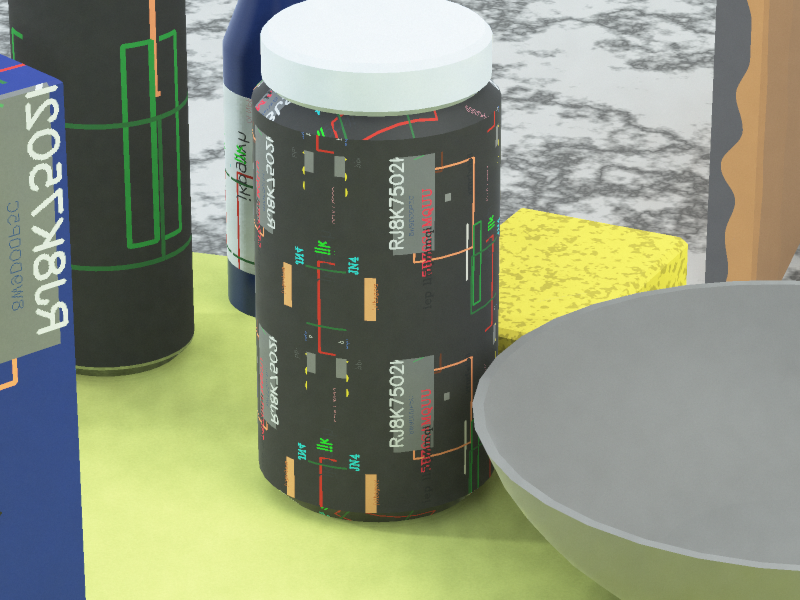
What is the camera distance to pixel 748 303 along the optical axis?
3.118ft

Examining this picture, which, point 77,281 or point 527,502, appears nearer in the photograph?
point 527,502

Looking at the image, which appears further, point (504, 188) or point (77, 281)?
point (504, 188)

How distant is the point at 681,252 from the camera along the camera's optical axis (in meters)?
1.01

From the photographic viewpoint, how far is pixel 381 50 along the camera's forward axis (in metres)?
0.87

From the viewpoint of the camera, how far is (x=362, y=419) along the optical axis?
2.960 ft

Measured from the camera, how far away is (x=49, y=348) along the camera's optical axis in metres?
0.74

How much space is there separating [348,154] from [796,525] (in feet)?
0.54

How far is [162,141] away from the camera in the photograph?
3.226 feet

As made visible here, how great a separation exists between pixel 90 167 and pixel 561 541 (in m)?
0.22

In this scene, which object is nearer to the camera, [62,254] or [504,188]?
[62,254]

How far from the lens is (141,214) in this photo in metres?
0.99

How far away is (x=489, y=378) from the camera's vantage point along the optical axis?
89.2 centimetres

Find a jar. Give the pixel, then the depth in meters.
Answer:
(375, 253), 0.882 meters

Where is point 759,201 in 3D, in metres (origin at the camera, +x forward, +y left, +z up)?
(2.766, -0.304, 0.083)

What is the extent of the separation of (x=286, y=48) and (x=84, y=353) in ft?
0.54

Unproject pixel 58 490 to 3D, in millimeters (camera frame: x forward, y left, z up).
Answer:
(752, 79, -44)

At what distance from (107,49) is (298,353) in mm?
122
